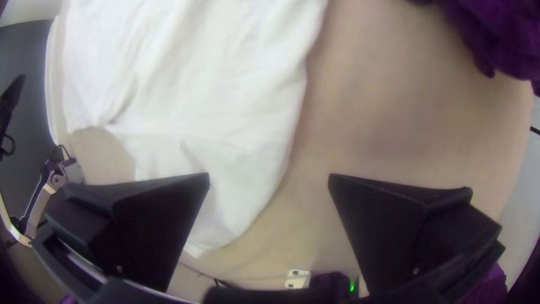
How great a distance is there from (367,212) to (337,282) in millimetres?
171

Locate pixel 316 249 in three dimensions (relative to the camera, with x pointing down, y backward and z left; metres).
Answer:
(0.128, -0.174, -0.049)

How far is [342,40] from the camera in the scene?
121 millimetres

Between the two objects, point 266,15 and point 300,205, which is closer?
point 266,15

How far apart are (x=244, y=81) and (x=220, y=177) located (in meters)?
0.094

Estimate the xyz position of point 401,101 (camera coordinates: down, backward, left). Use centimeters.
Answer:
(-2.1, -12.0, -9.8)

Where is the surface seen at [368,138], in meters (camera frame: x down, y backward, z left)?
(0.007, -0.134, -0.075)

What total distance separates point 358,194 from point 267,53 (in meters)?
0.114

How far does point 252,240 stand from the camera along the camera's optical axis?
0.635ft

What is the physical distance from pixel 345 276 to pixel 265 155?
186mm

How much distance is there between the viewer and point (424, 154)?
0.123 metres

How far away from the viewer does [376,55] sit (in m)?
0.117

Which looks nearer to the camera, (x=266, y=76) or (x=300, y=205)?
(x=266, y=76)

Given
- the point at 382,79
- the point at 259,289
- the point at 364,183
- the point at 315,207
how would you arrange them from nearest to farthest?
the point at 364,183, the point at 382,79, the point at 315,207, the point at 259,289

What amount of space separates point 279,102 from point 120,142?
9.54 inches

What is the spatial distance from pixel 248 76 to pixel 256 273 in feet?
0.826

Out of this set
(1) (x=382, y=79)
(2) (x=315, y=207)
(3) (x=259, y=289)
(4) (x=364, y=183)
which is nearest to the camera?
(4) (x=364, y=183)

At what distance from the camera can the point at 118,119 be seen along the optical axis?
0.210 meters

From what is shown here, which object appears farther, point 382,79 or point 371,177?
point 371,177

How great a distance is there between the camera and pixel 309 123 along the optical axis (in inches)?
5.67

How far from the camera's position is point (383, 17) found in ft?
0.352

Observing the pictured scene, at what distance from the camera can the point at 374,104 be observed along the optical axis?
5.00 inches

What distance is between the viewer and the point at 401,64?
0.113 m
